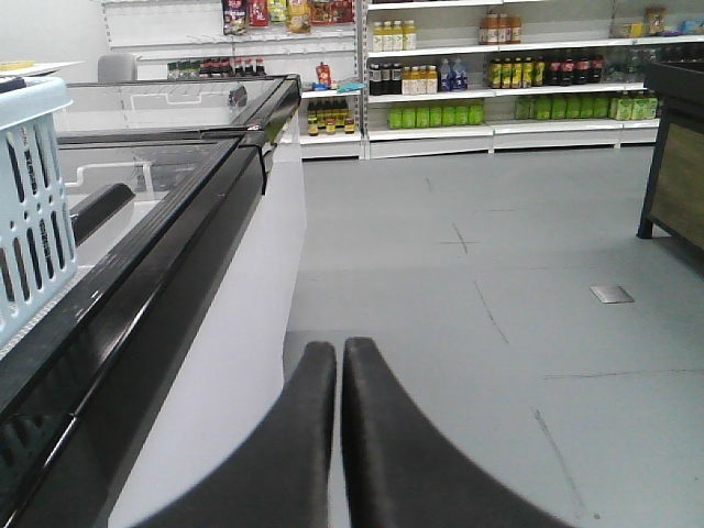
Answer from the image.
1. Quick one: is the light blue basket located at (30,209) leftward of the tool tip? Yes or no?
Yes.
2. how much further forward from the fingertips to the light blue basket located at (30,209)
Roughly 24.8 centimeters ahead of the tips.
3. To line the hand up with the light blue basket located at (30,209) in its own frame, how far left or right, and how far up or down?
It's 20.1 centimeters to the left and 4.3 centimeters down in the gripper's frame.
